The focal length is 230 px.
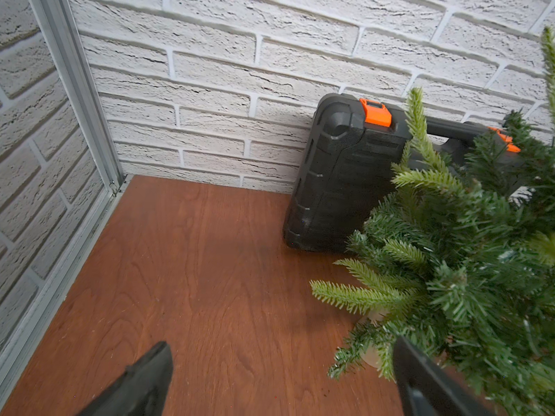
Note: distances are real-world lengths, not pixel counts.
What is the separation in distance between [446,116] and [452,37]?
15.2cm

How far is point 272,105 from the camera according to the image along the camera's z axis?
18.60 inches

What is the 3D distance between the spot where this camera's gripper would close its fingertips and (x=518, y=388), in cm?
15.8

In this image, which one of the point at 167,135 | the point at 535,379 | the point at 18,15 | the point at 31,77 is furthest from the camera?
the point at 167,135

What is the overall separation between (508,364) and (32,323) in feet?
1.850

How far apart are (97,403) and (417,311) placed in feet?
0.789

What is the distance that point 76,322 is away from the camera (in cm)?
33.9

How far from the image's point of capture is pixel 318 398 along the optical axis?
0.324 meters

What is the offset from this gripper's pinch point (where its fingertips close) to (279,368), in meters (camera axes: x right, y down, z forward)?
(0.001, 0.170, 0.246)

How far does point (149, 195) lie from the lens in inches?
20.32

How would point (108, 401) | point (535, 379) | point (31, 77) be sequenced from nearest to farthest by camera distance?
point (108, 401)
point (535, 379)
point (31, 77)

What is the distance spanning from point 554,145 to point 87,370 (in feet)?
1.780

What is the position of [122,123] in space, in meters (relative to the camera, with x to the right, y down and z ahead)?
(-0.310, -0.159, 0.484)

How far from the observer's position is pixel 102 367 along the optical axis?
12.18 inches

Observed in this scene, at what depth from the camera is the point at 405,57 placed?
432mm

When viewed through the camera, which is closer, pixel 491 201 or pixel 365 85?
pixel 491 201

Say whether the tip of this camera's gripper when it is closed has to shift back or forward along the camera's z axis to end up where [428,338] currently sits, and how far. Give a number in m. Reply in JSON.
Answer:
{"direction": "forward", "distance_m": 0.096}

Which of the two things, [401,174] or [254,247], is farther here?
[254,247]

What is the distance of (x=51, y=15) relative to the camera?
33.7 cm

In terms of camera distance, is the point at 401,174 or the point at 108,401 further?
the point at 401,174

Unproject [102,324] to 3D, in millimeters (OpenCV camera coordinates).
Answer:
(-253, 158, 342)

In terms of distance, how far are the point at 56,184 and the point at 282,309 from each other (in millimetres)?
426

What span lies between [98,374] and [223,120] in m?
0.431

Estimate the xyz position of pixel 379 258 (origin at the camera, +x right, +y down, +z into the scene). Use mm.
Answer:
(101, 47, 226)

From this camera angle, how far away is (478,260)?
209mm

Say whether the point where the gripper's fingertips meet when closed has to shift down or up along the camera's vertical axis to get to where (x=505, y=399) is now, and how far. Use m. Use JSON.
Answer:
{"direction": "down", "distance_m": 0.062}

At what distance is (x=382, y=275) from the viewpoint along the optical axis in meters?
0.266
